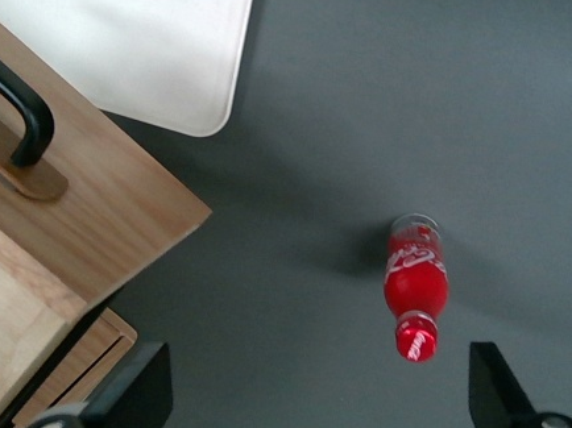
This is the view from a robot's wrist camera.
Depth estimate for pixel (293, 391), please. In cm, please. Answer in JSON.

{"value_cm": 60.6}

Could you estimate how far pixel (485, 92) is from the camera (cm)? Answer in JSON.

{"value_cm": 44.3}

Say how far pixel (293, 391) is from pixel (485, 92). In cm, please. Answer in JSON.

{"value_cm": 39.6}

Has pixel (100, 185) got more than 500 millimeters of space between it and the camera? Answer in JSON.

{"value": false}

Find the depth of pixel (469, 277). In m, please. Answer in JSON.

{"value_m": 0.508}

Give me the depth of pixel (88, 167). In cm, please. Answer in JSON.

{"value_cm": 30.7}

